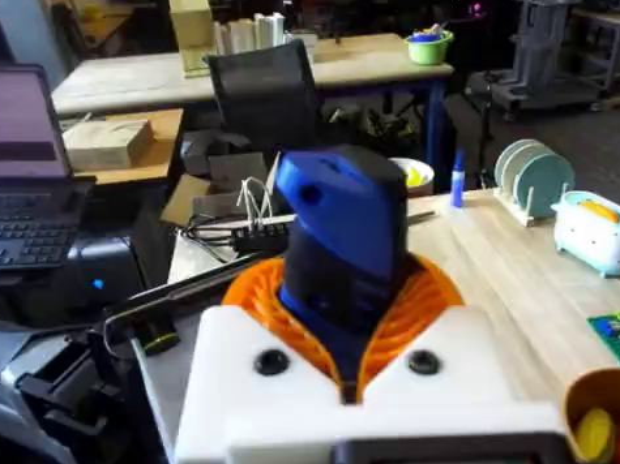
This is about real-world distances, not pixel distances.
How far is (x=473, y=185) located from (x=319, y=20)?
170.3 centimetres

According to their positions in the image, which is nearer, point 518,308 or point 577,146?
point 518,308

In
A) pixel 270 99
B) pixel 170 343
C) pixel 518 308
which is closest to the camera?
pixel 170 343

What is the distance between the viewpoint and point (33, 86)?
992mm

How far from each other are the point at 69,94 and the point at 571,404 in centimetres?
217.9

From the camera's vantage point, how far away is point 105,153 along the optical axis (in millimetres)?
1351

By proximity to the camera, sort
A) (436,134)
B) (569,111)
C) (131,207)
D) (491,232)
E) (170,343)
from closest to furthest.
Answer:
(170,343), (491,232), (131,207), (436,134), (569,111)

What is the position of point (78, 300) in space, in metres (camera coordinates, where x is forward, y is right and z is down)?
(1.412, -0.656, 0.195)

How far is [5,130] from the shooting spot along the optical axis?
103.6 centimetres

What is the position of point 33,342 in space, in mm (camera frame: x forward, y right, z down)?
(407, -225, 90)

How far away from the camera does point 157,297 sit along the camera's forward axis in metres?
0.29

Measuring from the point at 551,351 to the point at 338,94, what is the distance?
1541 millimetres

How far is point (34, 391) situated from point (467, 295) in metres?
0.57

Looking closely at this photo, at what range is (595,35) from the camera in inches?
144.90

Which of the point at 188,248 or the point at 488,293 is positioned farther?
the point at 188,248

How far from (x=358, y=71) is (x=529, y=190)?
1.33m

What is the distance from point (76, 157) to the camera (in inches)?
53.45

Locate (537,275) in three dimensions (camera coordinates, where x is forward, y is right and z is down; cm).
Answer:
(75.4, 36.9, 7.1)

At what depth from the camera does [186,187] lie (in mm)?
1234

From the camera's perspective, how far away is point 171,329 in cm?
28.0

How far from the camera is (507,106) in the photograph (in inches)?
134.65

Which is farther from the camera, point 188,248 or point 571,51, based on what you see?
point 571,51

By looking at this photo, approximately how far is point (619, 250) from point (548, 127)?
297.3 centimetres
